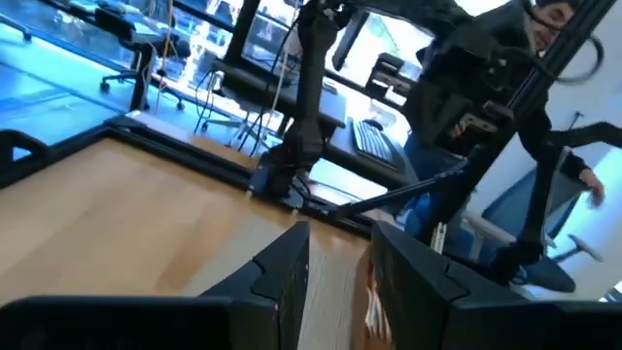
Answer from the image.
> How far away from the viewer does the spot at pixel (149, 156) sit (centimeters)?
65.1 centimeters
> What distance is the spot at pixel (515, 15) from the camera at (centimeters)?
40.2 centimeters
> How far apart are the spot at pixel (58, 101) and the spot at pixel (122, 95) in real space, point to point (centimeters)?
53.1 centimeters
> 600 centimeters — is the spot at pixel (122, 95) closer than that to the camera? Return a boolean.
True
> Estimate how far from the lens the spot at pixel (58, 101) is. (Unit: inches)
92.5 inches
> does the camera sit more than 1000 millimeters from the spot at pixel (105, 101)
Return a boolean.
True
